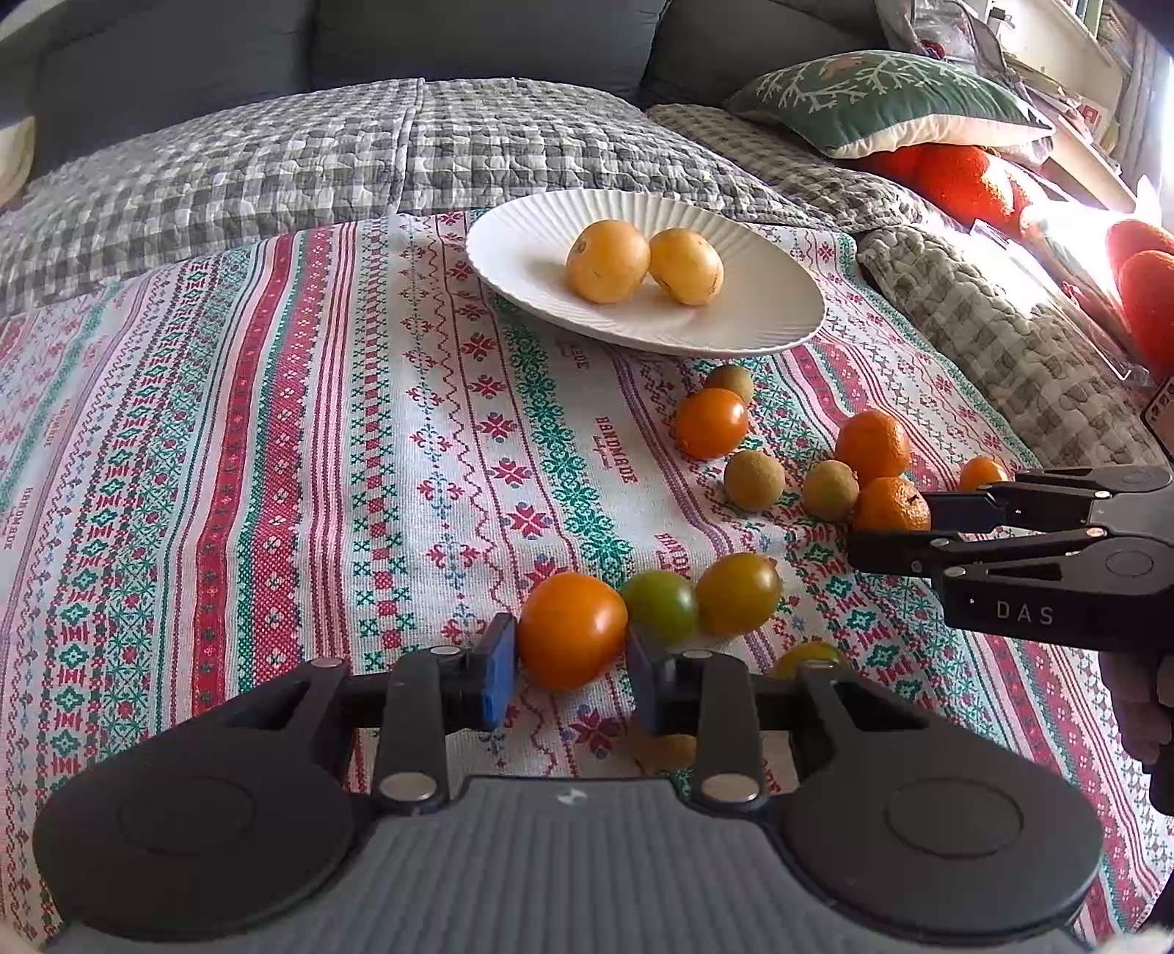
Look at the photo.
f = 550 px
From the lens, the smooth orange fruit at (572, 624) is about 145 mm away.
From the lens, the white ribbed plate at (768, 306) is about 298 mm away.
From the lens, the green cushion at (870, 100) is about 423 mm away.
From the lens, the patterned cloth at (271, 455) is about 210 mm away.
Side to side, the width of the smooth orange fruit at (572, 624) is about 30 mm.
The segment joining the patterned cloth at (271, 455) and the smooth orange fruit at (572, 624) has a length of 154 mm.
